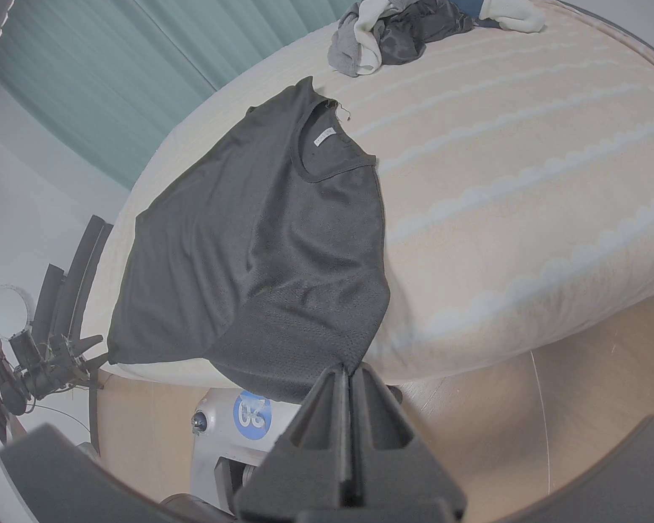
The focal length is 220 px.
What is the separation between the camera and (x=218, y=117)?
0.606 meters

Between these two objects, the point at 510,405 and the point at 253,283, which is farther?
the point at 510,405

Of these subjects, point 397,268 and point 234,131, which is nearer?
point 397,268

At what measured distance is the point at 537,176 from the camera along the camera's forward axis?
12.2cm

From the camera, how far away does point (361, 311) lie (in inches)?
5.08

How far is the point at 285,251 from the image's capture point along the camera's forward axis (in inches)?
7.38

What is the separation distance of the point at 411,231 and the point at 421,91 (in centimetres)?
21.9

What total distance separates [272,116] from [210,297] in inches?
10.88

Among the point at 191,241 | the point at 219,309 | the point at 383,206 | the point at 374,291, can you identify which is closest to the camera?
the point at 374,291

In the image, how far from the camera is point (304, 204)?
20.4 centimetres

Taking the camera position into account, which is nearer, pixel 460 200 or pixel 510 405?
pixel 460 200

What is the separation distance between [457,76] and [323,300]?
13.30 inches

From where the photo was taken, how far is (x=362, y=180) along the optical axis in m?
0.184

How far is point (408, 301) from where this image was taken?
0.143 m

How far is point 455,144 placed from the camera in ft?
0.558

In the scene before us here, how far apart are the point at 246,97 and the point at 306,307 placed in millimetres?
733

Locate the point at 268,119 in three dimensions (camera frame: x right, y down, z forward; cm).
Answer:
(-9.5, -22.1, 29.9)

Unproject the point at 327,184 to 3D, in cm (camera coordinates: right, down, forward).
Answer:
(0.0, -7.3, 20.0)

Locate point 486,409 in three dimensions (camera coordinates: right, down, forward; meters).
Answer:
(0.347, 0.335, 0.359)

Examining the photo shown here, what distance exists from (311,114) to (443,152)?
0.581ft

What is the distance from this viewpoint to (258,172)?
0.262 m

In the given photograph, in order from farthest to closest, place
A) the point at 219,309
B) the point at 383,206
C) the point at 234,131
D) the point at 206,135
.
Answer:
the point at 206,135, the point at 234,131, the point at 219,309, the point at 383,206

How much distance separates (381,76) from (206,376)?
489 mm
